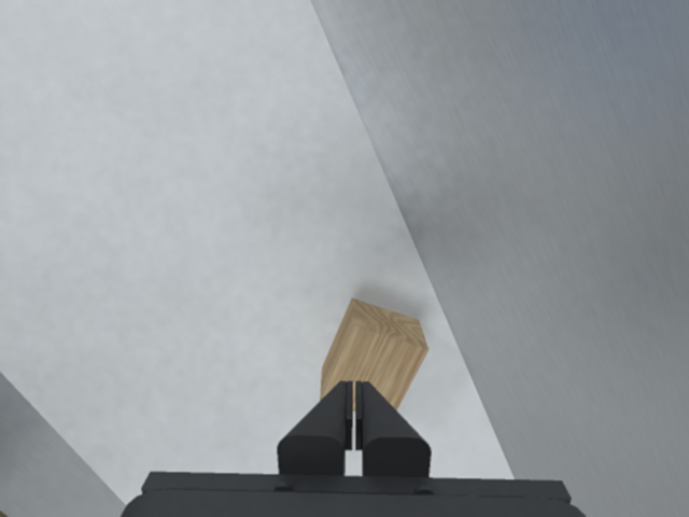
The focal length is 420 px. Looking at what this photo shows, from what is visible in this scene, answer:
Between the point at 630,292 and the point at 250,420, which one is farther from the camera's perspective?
the point at 250,420

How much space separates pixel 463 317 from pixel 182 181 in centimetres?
15.6

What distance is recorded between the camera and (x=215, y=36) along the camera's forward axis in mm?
172

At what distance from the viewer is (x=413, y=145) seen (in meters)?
0.191

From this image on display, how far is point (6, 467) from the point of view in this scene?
0.854ft

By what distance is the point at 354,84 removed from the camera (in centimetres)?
18.1

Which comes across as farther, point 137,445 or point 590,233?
point 137,445

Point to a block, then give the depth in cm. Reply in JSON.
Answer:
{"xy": [375, 351], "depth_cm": 19.8}

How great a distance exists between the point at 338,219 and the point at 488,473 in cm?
19.1

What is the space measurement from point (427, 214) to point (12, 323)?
0.221 meters

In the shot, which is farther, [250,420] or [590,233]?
[250,420]

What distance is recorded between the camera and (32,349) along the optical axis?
227 millimetres

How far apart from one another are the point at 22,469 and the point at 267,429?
15.6 centimetres

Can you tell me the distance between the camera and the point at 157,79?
178mm

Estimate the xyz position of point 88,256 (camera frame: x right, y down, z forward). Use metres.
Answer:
(-0.125, -0.001, 0.207)

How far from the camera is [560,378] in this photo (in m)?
0.240

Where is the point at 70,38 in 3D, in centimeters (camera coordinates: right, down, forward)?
(-11.1, -8.9, 17.2)

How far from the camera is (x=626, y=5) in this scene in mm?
171
